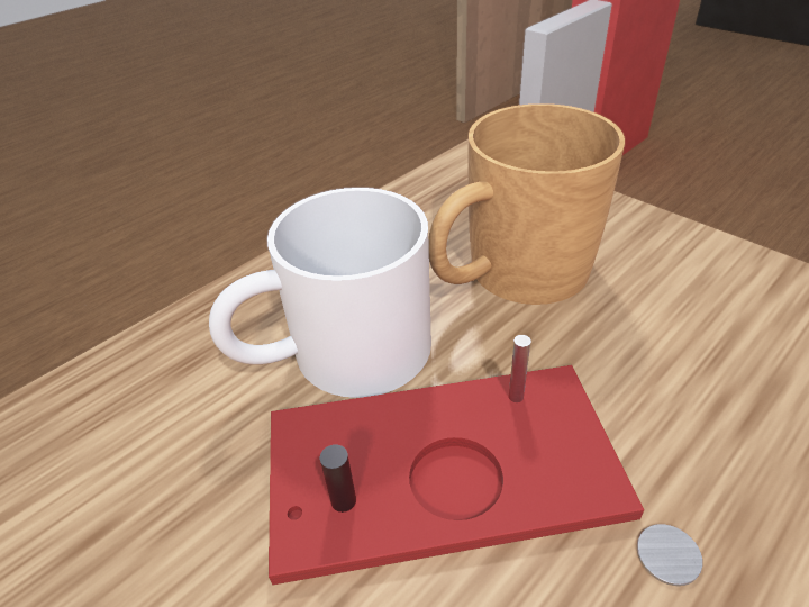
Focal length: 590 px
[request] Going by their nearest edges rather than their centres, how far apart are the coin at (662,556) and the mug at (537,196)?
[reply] Roughly 14 cm.
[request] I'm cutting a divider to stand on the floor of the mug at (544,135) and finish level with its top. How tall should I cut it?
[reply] Roughly 8 cm.
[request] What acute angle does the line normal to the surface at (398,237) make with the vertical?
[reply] Roughly 90 degrees.
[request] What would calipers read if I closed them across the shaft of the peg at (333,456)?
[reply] Roughly 1 cm.
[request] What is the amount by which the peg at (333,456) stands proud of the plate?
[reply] Roughly 3 cm.
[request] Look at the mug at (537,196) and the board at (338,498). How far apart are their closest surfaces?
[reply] Roughly 5 cm.
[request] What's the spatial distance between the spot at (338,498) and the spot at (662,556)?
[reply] Roughly 13 cm.
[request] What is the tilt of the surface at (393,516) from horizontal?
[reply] Roughly 0 degrees.
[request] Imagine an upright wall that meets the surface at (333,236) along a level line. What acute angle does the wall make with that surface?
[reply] Roughly 0 degrees.
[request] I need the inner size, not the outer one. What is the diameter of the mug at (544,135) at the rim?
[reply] Roughly 8 cm.
